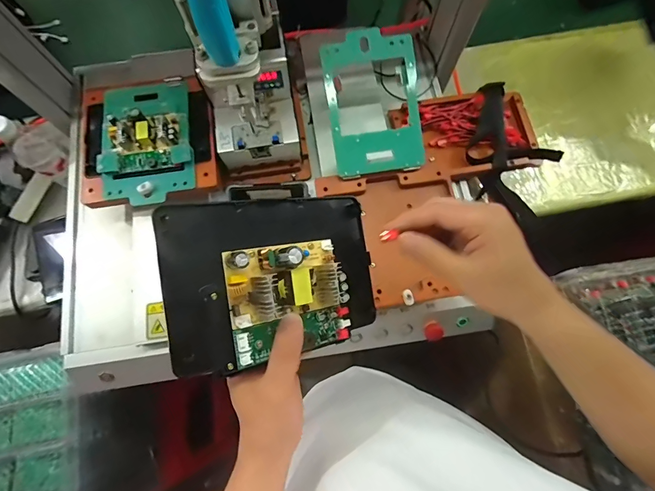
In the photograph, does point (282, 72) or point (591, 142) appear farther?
point (591, 142)

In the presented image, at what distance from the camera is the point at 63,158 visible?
613mm

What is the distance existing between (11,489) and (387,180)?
80.9 cm

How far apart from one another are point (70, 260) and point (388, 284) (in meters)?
0.491

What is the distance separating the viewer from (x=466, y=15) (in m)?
0.541

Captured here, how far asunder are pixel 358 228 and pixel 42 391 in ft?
2.217

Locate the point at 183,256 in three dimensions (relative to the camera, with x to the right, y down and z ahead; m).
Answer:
(-0.106, 0.008, 0.259)

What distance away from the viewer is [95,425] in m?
0.652

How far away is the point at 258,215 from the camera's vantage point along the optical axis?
0.972ft

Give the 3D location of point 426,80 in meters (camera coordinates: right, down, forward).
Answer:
(0.179, -0.299, 0.637)

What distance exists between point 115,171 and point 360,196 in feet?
1.178

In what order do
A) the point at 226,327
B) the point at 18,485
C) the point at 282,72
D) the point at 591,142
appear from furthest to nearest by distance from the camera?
the point at 591,142 > the point at 18,485 > the point at 282,72 > the point at 226,327

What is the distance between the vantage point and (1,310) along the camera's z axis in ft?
2.195

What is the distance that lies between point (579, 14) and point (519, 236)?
860 millimetres

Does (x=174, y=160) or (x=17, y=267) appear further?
(x=17, y=267)

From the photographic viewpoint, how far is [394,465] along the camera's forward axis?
0.959 ft

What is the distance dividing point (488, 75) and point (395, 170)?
1.649ft

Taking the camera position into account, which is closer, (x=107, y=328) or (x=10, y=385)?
(x=107, y=328)

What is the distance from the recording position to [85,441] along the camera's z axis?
0.626 m

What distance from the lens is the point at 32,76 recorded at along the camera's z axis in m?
0.534

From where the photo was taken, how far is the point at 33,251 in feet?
2.249

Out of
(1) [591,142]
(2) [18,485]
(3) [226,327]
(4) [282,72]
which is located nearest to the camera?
(3) [226,327]

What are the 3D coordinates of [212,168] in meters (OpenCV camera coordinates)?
(-0.171, -0.115, 0.524)
